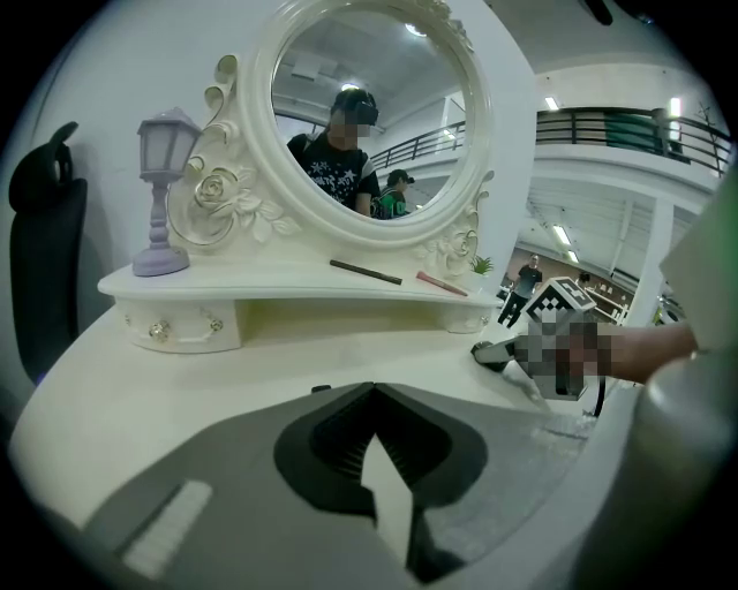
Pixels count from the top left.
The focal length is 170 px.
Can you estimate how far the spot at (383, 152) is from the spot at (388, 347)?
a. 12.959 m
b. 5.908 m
b.
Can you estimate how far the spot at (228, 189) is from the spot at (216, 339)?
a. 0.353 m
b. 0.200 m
b.
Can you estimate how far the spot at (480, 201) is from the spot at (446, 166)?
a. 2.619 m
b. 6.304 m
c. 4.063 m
c.
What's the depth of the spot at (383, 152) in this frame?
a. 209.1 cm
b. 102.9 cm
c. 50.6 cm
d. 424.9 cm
d.
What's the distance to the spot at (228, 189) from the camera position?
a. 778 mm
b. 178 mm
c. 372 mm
b.
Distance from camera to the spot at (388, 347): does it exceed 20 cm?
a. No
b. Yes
b.
